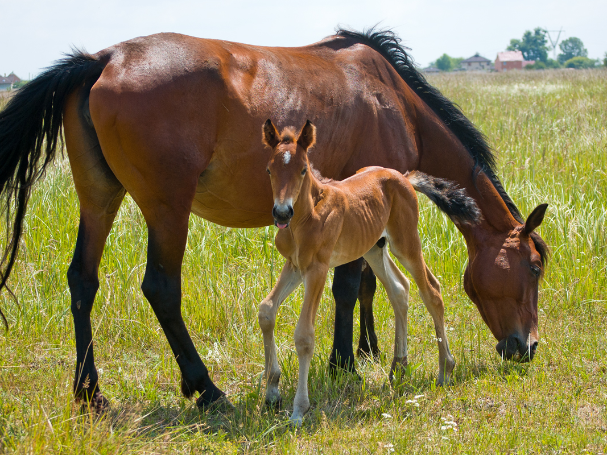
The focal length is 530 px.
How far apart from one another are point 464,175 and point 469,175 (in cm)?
4

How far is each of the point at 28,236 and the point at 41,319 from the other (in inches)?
55.0

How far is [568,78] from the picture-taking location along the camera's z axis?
67.8ft

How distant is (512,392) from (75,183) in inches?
124

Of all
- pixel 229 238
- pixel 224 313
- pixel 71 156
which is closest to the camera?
pixel 71 156

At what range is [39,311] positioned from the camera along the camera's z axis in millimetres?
4316

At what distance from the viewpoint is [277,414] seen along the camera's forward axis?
3.17 meters

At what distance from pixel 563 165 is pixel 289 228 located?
647cm

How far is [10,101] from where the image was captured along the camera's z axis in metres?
3.31

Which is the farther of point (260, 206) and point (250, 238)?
point (250, 238)

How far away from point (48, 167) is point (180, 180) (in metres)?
4.69

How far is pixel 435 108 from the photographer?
4561mm

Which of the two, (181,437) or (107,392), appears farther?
(107,392)

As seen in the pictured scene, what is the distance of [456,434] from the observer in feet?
9.82

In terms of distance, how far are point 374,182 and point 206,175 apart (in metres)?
1.10

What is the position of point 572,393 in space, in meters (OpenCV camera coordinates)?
(1.74, 1.08, 3.49)

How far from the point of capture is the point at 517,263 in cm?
416

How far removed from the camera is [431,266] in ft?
19.0

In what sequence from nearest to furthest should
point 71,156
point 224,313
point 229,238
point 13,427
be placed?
point 13,427
point 71,156
point 224,313
point 229,238

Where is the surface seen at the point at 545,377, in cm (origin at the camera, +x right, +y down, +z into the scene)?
(167, 104, 373)

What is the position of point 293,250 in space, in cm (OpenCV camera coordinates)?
(-6, 14, 317)

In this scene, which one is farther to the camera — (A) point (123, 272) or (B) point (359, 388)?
(A) point (123, 272)

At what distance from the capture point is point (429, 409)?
335 cm
